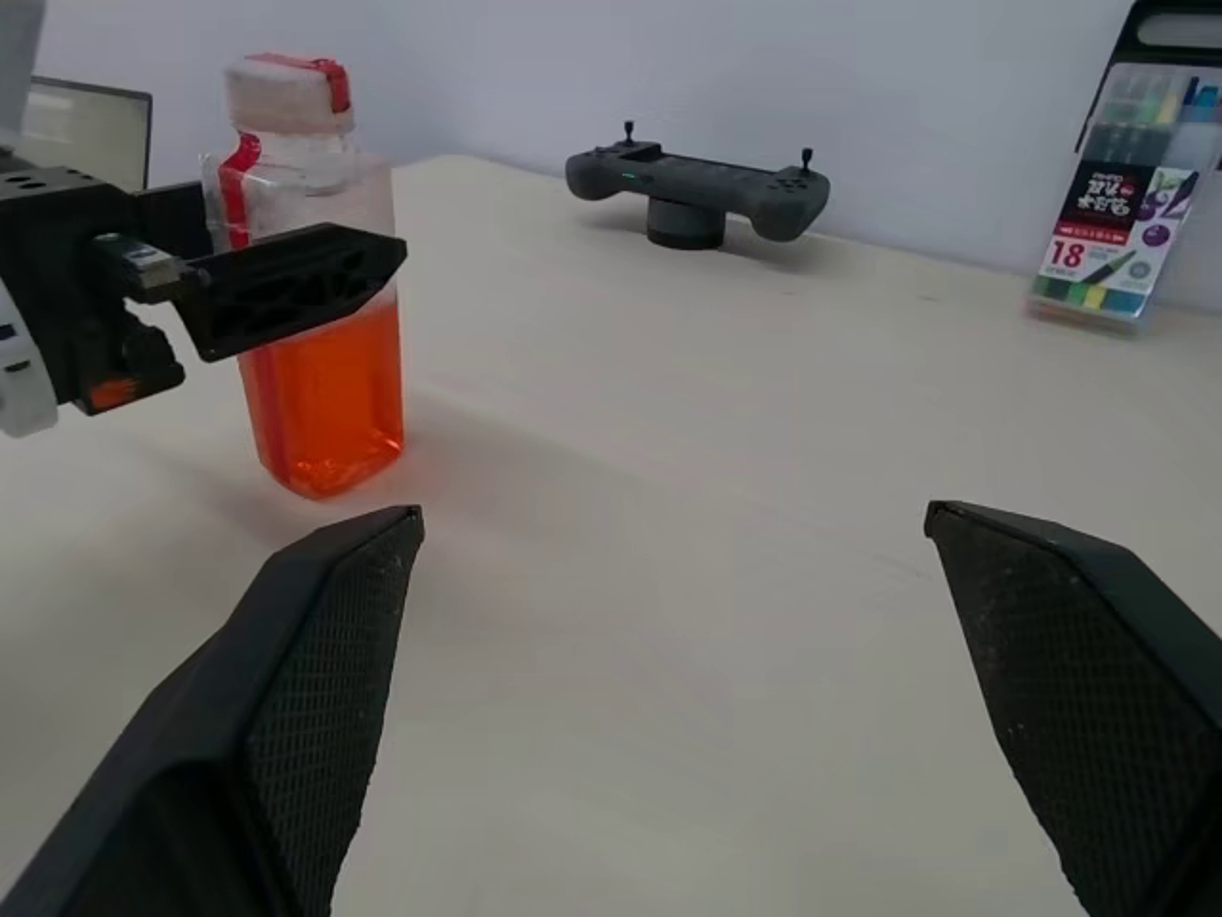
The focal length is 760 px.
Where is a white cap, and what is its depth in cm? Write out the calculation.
Position in the image: (281, 94)
Edges: (227, 92), (349, 96)
Size in the image = sqrt((349 - 227)**2 + (96 - 92)**2) = 122 px
Actual size ~ 3.8 cm
Depth = focal length * actual size / size in the image = 760 * 3.8 / 122 = 23.7 cm
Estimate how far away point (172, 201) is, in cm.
24.2
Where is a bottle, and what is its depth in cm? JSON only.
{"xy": [325, 390], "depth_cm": 29.9}
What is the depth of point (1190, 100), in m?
0.462
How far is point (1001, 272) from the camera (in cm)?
59.1
